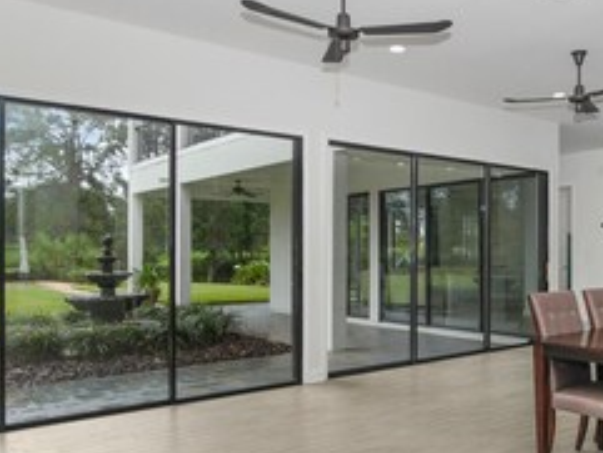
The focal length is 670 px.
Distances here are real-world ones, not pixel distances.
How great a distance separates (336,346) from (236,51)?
3.63 meters

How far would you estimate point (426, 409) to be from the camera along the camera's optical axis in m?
5.19

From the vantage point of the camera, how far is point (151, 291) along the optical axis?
5.74 metres

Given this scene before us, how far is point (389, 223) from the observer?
8.79 m

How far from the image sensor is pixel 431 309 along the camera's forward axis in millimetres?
8789

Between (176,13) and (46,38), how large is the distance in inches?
36.0

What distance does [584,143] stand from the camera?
378 inches

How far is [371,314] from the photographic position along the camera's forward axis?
9717 mm

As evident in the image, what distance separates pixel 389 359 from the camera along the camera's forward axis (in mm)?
7394

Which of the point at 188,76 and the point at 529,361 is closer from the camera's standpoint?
the point at 188,76

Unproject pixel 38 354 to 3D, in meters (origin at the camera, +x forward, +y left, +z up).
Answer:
(5.35, 1.86, -0.97)

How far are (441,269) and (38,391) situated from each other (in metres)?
4.79

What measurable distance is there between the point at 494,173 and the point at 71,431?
5.48 meters

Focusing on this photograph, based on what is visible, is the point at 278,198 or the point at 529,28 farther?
the point at 278,198

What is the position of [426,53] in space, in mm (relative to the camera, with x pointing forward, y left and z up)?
(5901, -1141, 1502)

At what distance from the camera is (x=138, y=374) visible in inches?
237

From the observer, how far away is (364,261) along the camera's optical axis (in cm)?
930

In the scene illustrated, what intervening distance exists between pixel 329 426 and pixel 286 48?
3.19m

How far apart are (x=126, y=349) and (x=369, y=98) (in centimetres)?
332

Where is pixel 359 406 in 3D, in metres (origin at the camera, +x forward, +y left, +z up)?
(5.36, -0.50, -1.48)
